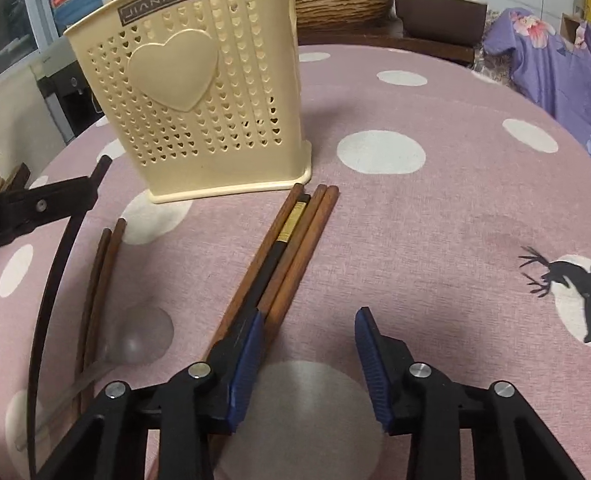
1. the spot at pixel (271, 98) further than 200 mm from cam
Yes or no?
no
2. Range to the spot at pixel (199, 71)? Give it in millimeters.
approximately 134 mm
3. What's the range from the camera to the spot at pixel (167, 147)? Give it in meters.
approximately 0.178 m
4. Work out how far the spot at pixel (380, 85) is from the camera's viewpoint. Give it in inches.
approximately 12.3 in
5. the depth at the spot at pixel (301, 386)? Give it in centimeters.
approximately 11.4 cm
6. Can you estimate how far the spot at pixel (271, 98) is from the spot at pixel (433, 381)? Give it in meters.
approximately 0.157 m
